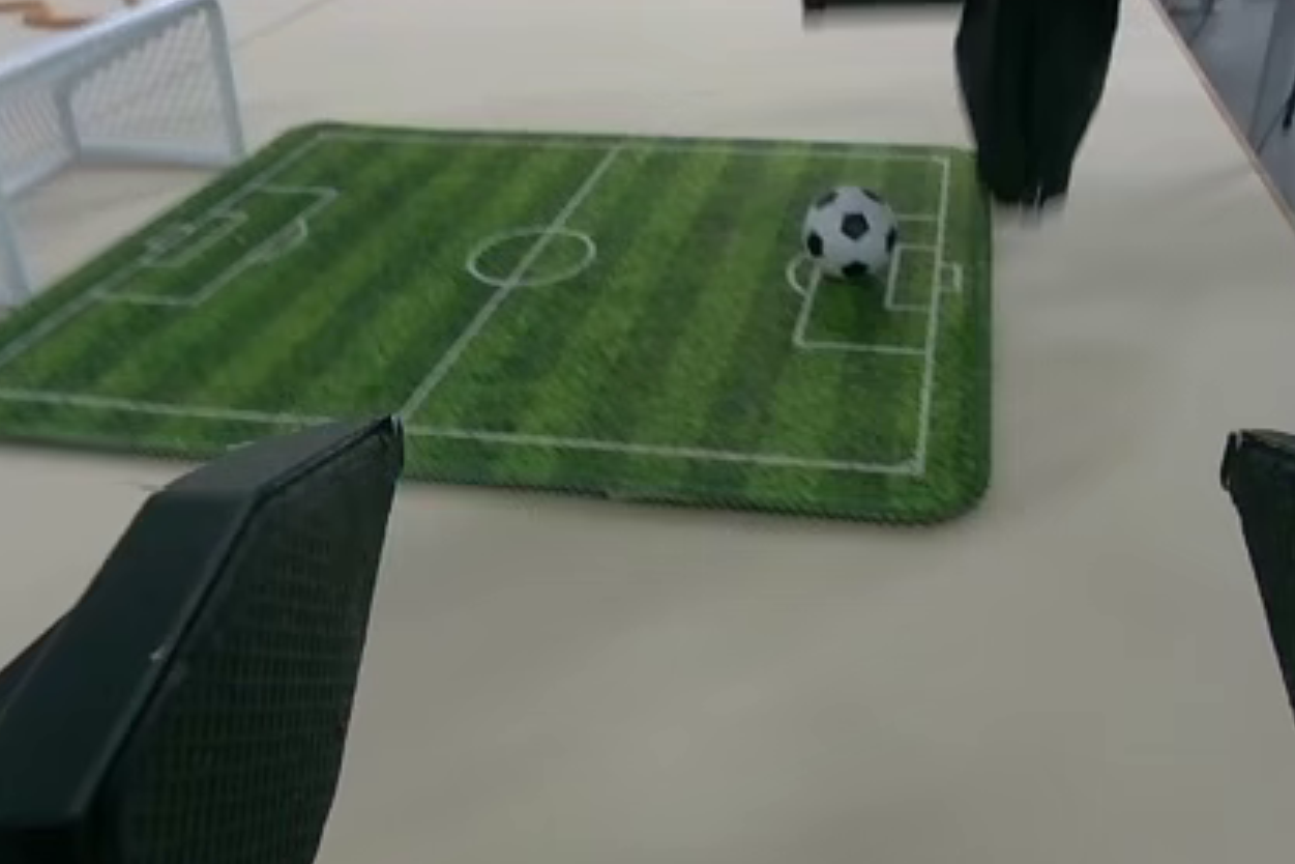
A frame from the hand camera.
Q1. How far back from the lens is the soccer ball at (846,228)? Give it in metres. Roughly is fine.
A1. 0.30 metres.

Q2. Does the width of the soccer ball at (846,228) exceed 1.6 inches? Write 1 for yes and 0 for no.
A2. 0

